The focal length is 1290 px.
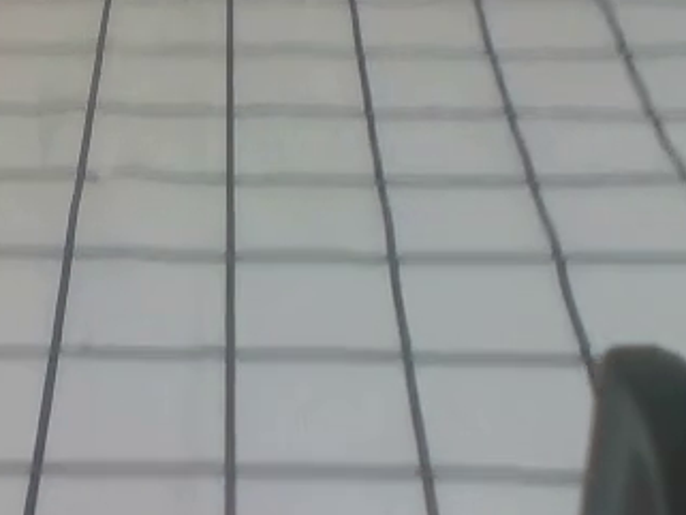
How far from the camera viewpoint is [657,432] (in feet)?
0.321

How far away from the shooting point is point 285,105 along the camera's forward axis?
437 mm

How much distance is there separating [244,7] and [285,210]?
0.418ft

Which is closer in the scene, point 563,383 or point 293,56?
point 563,383

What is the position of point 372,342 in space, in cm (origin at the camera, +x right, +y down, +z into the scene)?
(0.8, 2.3, 34.9)

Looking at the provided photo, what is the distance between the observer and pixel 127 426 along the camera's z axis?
1.050 feet

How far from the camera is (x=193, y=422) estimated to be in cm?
32.2

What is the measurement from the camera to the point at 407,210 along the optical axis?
39.6 cm

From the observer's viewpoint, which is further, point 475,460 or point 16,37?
point 16,37

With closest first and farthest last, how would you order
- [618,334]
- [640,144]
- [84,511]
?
[84,511] < [618,334] < [640,144]

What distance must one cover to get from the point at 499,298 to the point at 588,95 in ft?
0.378

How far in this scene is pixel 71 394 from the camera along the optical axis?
327mm

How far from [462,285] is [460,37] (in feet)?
0.459

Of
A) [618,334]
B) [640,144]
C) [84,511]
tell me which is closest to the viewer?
[84,511]

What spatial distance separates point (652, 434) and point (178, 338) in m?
0.256

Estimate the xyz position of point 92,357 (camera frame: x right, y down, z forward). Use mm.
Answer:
(-66, 27, 337)

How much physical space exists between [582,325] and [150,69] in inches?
7.09

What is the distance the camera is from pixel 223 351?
13.50 inches

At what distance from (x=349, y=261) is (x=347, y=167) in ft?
0.153

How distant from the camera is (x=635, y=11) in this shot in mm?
499

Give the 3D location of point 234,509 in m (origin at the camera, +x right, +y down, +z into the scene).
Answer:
(-0.025, 0.059, 0.302)

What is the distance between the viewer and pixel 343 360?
1.126 feet
